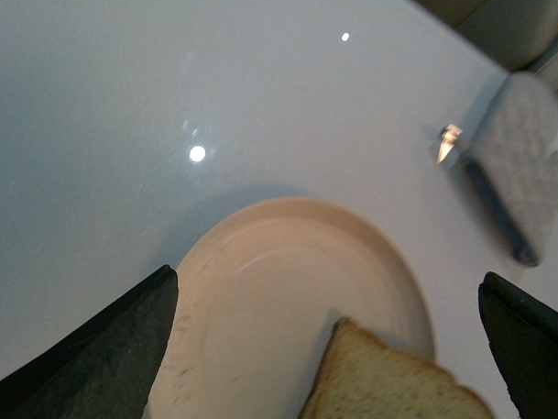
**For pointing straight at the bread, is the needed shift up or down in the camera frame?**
down

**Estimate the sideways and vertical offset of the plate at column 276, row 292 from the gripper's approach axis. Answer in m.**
0.022 to the left, 0.135 down

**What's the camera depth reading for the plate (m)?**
0.288

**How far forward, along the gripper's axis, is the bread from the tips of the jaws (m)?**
0.080

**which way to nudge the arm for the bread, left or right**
right

